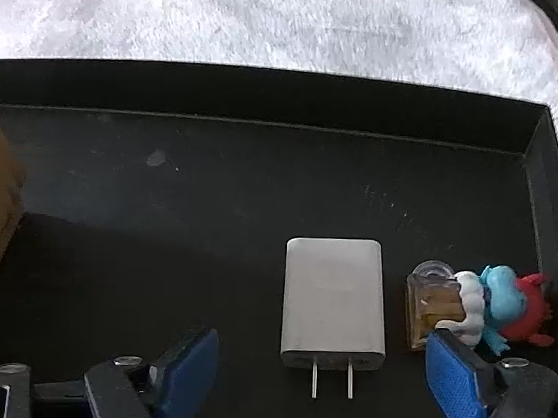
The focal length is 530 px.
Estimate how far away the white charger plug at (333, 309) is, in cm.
18.8
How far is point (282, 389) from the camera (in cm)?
17.1
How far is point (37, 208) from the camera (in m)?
0.22
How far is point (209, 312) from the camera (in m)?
0.19
